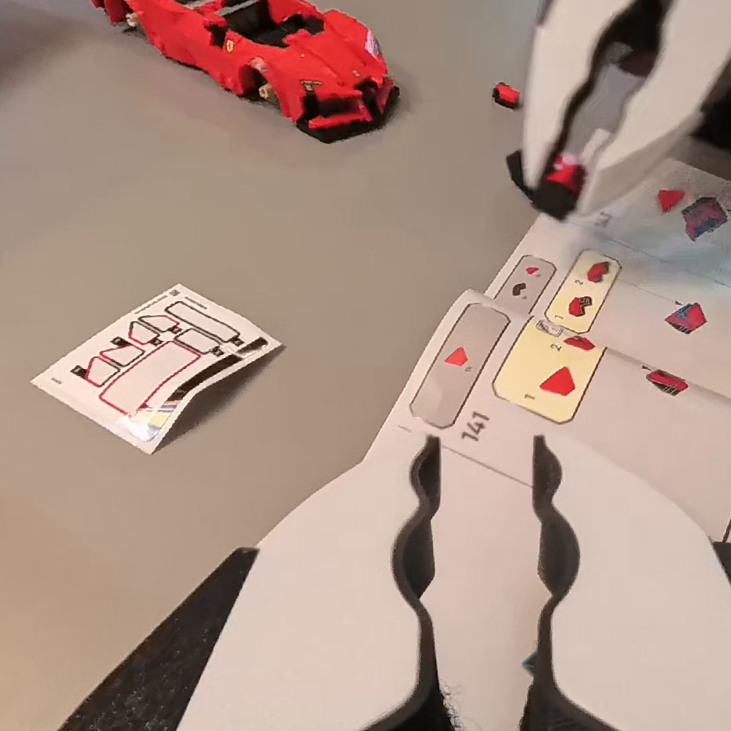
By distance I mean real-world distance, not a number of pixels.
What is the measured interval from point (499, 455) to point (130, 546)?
0.390ft

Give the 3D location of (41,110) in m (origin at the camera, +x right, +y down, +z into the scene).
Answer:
(-0.143, -0.111, 0.357)

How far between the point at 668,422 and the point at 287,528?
0.515 feet

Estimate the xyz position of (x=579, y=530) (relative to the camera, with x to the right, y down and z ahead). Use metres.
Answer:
(0.033, 0.025, 0.089)

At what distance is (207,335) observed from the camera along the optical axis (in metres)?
0.258

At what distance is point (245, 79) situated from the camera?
1.194 feet

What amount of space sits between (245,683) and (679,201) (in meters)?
0.339

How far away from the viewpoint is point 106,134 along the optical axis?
0.346 metres

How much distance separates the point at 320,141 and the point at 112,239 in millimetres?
114

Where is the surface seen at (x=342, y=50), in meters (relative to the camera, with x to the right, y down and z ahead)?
(-0.005, -0.152, 0.358)

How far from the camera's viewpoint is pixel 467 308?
23.8 cm

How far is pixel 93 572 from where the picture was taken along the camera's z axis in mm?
198

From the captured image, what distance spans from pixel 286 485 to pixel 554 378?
10.0 cm

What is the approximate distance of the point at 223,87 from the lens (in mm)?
378

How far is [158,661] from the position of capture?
0.256ft

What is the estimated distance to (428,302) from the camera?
27.6 centimetres

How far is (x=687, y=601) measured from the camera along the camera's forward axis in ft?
0.238
